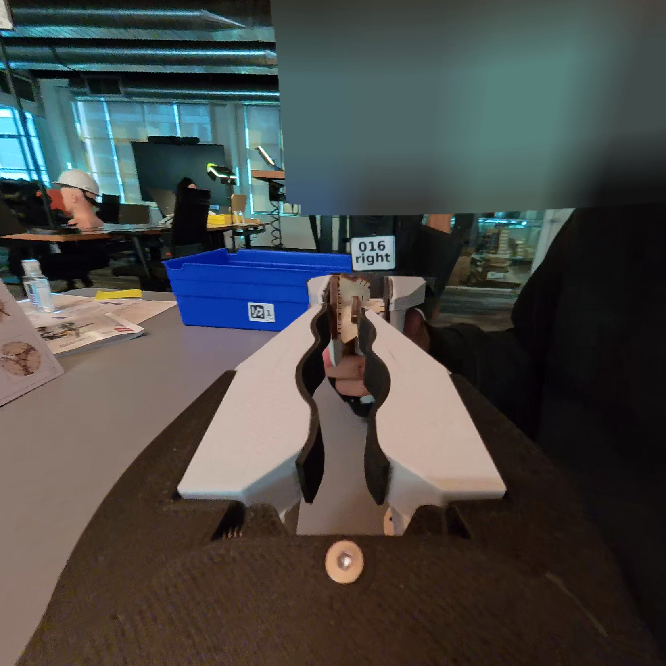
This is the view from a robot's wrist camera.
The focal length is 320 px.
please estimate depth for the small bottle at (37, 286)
~0.57 m
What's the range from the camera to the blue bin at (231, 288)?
~0.50 m
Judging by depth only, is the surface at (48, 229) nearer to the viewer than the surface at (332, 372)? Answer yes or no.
No
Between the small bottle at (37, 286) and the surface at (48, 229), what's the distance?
~1.94 m
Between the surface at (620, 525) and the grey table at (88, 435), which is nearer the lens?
The surface at (620, 525)
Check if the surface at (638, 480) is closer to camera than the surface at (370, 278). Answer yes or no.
Yes
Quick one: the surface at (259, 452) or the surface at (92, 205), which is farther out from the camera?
The surface at (92, 205)
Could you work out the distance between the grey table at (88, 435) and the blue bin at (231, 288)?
~0.27 m
